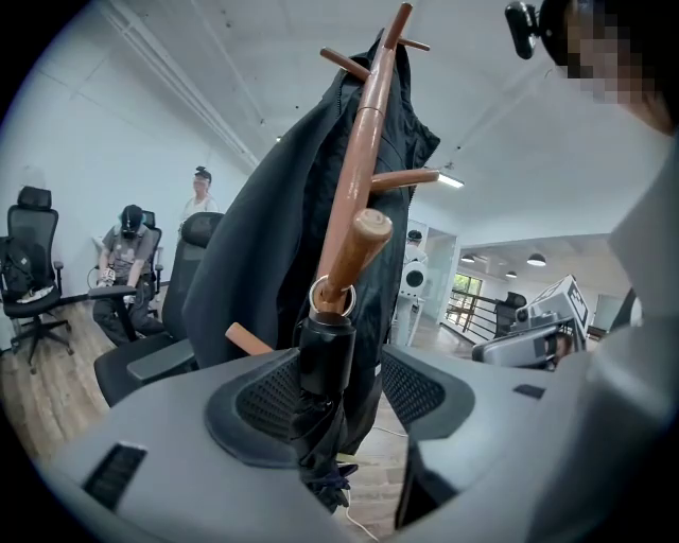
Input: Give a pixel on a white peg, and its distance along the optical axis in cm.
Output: I'd need a view that shows the white peg, and this one doesn't.
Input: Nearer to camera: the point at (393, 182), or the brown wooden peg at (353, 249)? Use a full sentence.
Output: For the point at (393, 182) versus the brown wooden peg at (353, 249), closer to the camera is the brown wooden peg at (353, 249).
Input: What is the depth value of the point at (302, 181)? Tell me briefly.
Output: The point at (302, 181) sits 17.6 centimeters from the camera.
